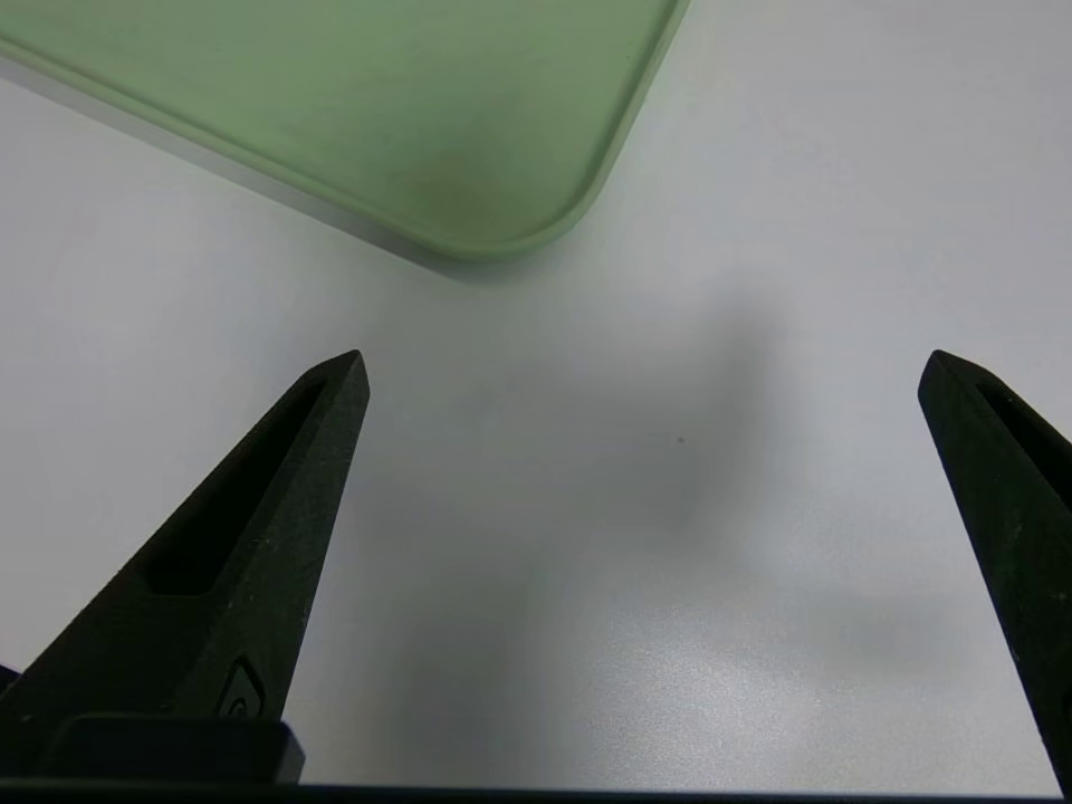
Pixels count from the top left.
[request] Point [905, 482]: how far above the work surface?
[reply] 0.0 cm
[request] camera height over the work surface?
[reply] 19.6 cm
